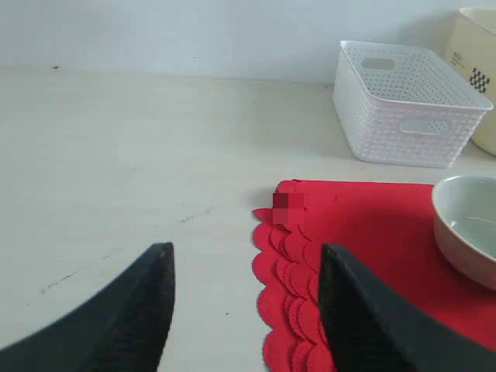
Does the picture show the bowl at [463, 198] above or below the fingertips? above
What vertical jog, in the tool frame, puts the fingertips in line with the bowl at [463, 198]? 3.5 in down
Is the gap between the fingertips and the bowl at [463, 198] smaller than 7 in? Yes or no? no
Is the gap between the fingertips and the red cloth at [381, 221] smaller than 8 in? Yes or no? no
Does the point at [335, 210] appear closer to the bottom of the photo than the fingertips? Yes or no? no
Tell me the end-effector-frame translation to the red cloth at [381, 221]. 5.3 in right, 4.5 in down and 9.6 in forward
